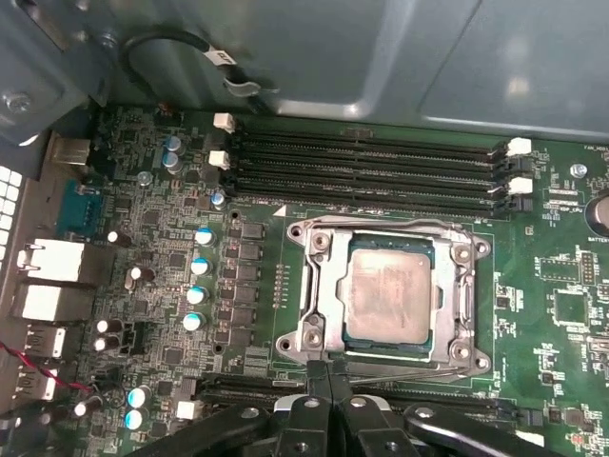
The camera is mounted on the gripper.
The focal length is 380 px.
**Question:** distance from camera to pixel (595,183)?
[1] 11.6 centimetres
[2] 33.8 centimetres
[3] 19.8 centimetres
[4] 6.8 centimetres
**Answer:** [3] 19.8 centimetres

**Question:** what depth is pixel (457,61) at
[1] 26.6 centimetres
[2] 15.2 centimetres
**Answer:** [2] 15.2 centimetres

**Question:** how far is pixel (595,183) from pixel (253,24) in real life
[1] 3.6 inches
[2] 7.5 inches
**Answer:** [2] 7.5 inches

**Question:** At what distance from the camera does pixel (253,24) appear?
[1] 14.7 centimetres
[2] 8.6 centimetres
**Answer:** [1] 14.7 centimetres

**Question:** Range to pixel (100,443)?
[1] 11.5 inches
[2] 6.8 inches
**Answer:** [2] 6.8 inches

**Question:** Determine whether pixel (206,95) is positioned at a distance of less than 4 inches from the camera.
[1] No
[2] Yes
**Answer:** [1] No

